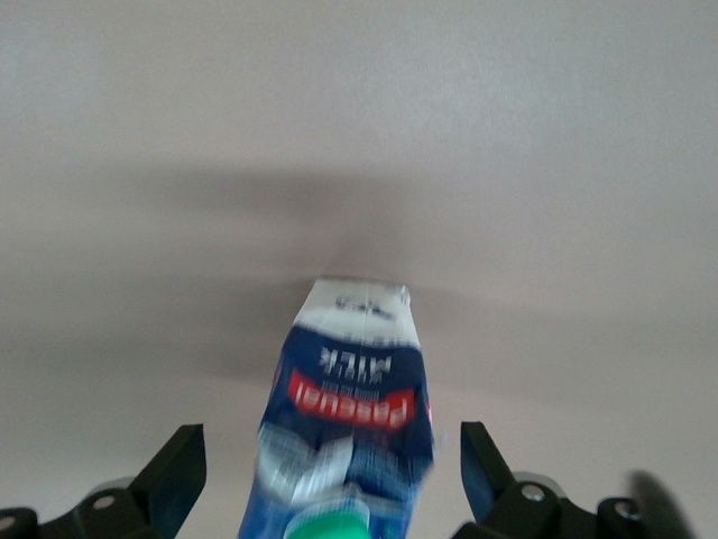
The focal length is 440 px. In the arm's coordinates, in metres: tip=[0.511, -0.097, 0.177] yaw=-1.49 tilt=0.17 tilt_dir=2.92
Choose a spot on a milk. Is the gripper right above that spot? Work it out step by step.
Milk: pixel (349, 426)
Spot straight below the gripper: (333, 429)
Error right in the picture ≈ 0.006 m
Error up in the picture ≈ 0.004 m
Picture right, in the arm's axes = (cos(yaw), sin(yaw)) = (cos(-1.49), sin(-1.49)) = (0.081, -0.997)
Picture up, in the arm's axes = (-sin(yaw), cos(yaw)) = (0.997, 0.081)
Move = error right × picture right + error up × picture up = 0.006 × (0.081, -0.997) + 0.004 × (0.997, 0.081) = (0.004, -0.006) m
Target = tip + move = (0.511, -0.097) + (0.004, -0.006) = (0.515, -0.103) m
Length of the move = √(0.004² + (-0.006)²) = 0.007 m
Lined up (within 0.02 m)? 0.007 < 0.02, so yes
